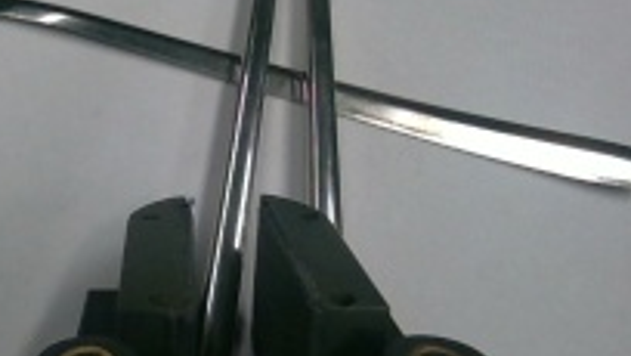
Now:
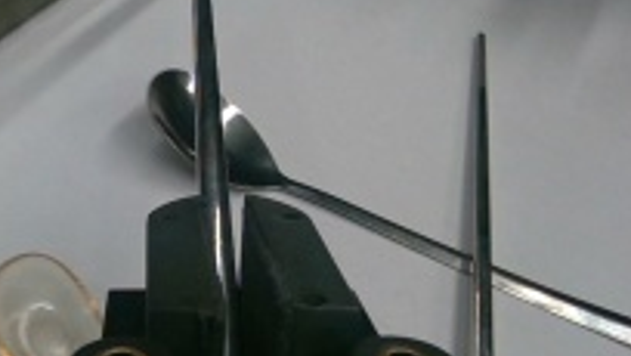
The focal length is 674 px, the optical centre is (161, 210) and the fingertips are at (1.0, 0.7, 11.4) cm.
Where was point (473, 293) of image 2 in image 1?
[310, 128]
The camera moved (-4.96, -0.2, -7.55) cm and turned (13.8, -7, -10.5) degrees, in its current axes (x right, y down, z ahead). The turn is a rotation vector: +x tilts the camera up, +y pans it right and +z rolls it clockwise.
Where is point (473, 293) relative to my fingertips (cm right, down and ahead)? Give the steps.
Match in image 1: (310, 128)
Lens distortion: small
Without the rotation = (310, 128) rotated by (-13.8, 7, 10.5) degrees = (398, 328)
Disparity in x = 398 - 473 = -75 px
Pixels from centre = 398 - 161 = 237 px
Depth = (focal length * move right - pixels from centre * move ahead) / disparity = (674 * (-4.96) - 237 * (-7.55)) / (-75) = (-3343.04 - (-1789.35)) / (-75) = -1553.69 / (-75) = 20.7 cm
Right of the camera = (x - centre x) * depth / focal length = (473 - 161) * 20.7 / 674 = 9.6 cm
Down from the camera = (y - centre y) * depth / focal length = (293 - 210) * 20.7 / 674 = 2.5 cm
From the fingertips = (right, down, depth) - fingertips = (9.6, 2.5, 20.7) - (1.0, 0.7, 11.4) = (8.6, 1.8, 9.3) cm
Between the fingers? no
